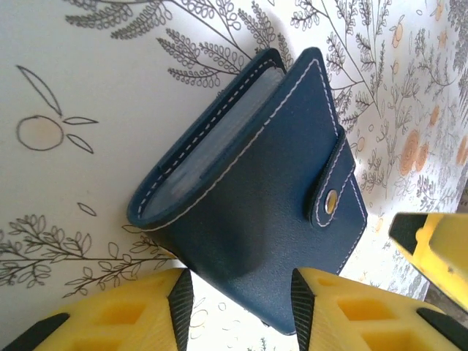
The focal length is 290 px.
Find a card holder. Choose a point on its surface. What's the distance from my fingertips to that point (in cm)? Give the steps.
Where the fingertips would meet: at (241, 280), depth ≈ 9.4 cm
Card holder: at (252, 199), depth ≈ 8.6 cm
Ahead = object depth - fingertip depth = 8.6 - 9.4 = -0.8 cm
Right of the fingertips ≈ 0.3 cm
Down from the fingertips ≈ -2.7 cm
Straight-line distance = √(ahead² + right² + down²) = √((-0.8)² + 0.3² + (-2.7)²) = 2.8 cm
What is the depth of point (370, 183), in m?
0.20
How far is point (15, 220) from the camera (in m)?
0.06
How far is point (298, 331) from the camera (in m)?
0.09
